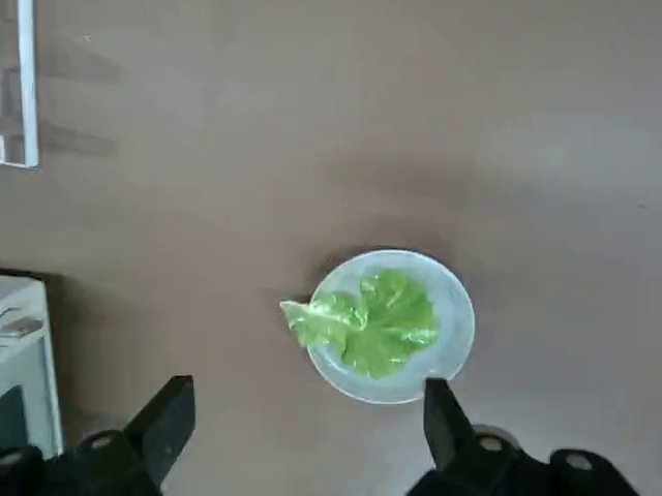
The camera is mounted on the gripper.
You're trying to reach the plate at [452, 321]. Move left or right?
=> That's right.
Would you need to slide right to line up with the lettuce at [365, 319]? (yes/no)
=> yes
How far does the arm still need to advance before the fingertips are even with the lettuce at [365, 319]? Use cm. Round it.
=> 28 centimetres from the fingertips.
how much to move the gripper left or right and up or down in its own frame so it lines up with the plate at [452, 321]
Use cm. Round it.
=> To center the plate at [452, 321] on the tool axis, the gripper moves 14 centimetres to the right and 6 centimetres down.
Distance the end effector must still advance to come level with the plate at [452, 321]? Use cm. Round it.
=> I'd say 28 centimetres.
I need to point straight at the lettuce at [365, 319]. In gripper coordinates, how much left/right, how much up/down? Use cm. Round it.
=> You'd move 4 centimetres to the right and 6 centimetres down.
